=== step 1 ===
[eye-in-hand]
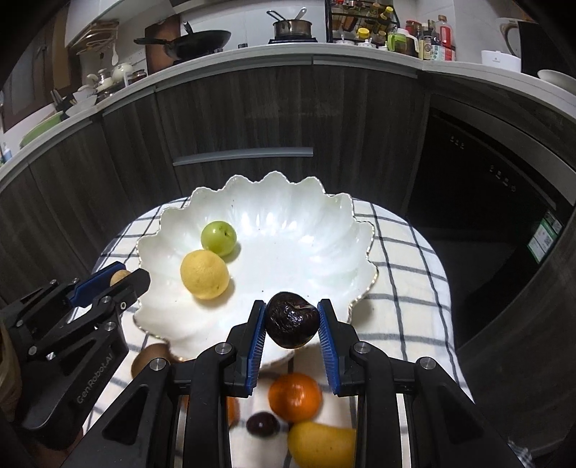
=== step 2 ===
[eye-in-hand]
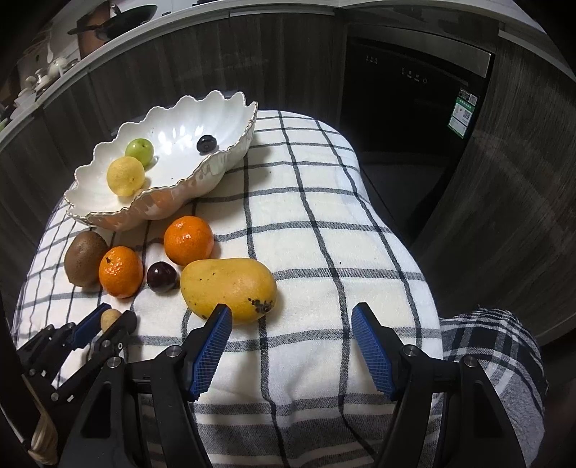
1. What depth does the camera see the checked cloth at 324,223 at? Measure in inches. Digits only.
8.3
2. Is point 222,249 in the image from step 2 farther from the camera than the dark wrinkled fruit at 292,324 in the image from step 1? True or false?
true
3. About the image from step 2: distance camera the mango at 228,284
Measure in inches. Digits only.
5.4
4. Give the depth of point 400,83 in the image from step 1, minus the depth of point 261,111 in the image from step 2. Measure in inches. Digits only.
5.3
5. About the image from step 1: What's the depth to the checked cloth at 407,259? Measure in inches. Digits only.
11.3
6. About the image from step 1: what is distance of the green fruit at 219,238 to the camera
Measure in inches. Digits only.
10.6
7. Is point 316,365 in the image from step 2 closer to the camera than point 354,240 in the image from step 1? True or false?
true
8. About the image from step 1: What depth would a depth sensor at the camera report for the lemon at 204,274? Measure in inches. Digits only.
8.6
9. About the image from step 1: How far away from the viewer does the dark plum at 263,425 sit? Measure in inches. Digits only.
5.5
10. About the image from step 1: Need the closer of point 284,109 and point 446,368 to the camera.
point 446,368
